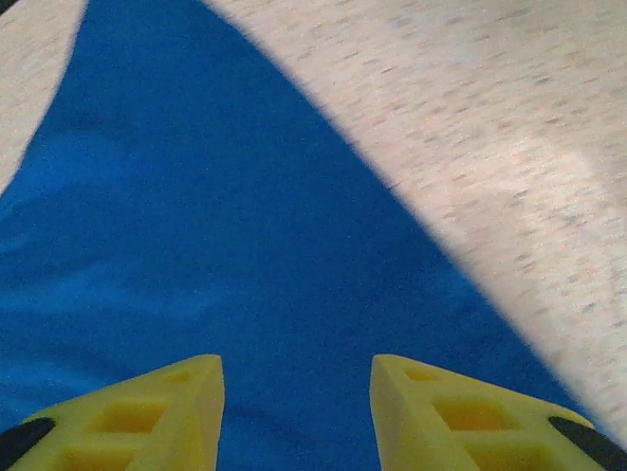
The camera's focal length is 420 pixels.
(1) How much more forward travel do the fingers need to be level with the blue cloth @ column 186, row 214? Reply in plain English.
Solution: The along-axis distance from the fingertips to the blue cloth @ column 186, row 214 works out to 15.5 cm.
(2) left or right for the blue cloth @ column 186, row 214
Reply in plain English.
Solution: Relative to my fingers, the blue cloth @ column 186, row 214 is on my left.
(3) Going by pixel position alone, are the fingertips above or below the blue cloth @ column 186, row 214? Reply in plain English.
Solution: The fingertips appear below the blue cloth @ column 186, row 214 in the picture.
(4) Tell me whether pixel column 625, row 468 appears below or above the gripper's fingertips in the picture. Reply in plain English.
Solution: In the picture, pixel column 625, row 468 is below the gripper's fingertips.
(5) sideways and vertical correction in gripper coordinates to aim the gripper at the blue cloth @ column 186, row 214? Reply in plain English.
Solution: The sideways and vertical offset from the gripper's axis to the blue cloth @ column 186, row 214 is 6.4 cm left and 3.4 cm down.
